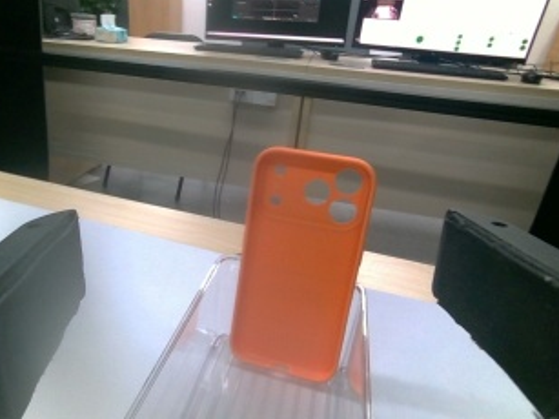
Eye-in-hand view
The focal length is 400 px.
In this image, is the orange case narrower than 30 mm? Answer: no
